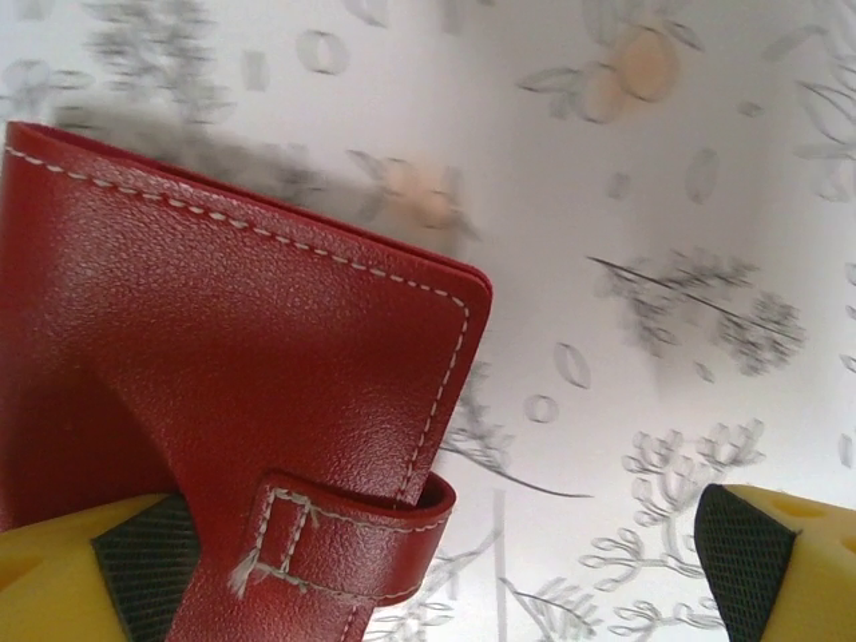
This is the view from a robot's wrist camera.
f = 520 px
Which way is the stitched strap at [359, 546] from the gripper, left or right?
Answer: left
